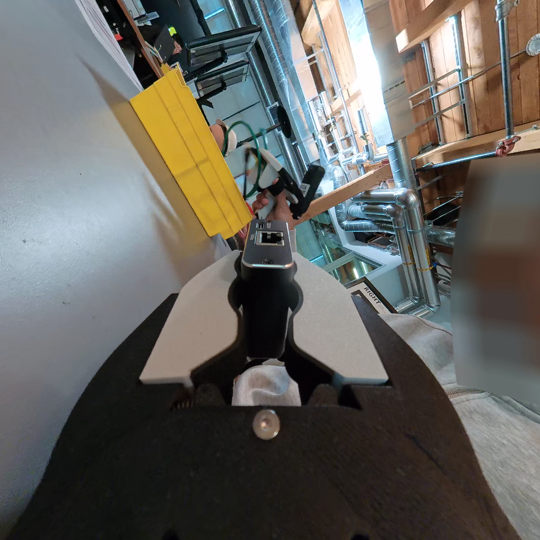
Is it pixel column 396, row 248 or the black switch near column 267, row 306 that's closer to the camera?
Answer:
black switch near column 267, row 306
From this vantage point, how far off is pixel column 44, row 409, in cm?
Answer:
7.3
Any idea how far the bin near column 187, row 163 is from the black switch near column 267, row 306, in cm?
Answer:
41.8
